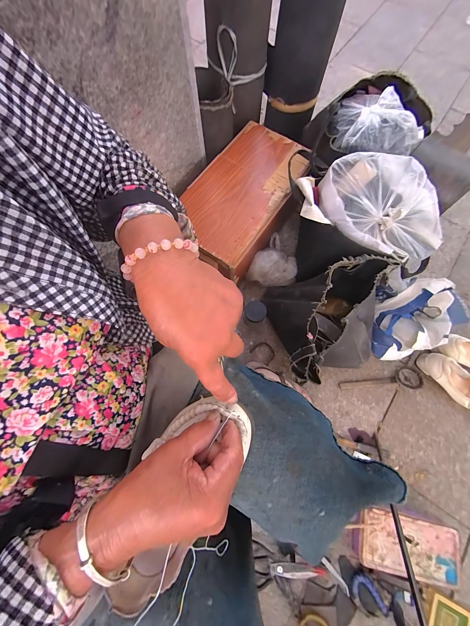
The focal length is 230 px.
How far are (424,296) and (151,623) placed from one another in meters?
0.75

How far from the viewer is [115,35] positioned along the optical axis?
0.36 meters

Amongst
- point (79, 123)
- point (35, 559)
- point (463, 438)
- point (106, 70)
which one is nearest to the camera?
point (35, 559)

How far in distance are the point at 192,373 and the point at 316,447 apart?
0.17 meters

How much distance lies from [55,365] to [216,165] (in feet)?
2.30

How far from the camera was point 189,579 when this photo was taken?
280mm

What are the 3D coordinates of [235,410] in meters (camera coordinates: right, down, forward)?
(0.001, 0.101, 0.238)

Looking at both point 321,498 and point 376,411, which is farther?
point 376,411

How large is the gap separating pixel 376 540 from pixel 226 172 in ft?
3.35

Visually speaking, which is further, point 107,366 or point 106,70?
point 106,70

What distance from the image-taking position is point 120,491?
169mm

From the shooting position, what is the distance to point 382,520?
549 millimetres

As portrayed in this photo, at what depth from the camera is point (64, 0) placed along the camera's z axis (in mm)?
297

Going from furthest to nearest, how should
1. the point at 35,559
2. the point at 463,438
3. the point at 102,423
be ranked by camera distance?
the point at 463,438 → the point at 102,423 → the point at 35,559

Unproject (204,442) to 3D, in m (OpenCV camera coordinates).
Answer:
(-0.027, 0.115, 0.203)

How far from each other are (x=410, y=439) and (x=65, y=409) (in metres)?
0.81

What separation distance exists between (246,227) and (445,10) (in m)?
1.62

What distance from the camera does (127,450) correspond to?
0.879ft

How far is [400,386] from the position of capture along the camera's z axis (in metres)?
0.67

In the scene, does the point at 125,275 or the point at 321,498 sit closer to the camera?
the point at 125,275

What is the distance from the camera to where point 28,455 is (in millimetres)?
179

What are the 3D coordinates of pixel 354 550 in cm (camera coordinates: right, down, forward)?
(29.5, 58.8, 56.7)

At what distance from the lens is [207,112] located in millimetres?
600
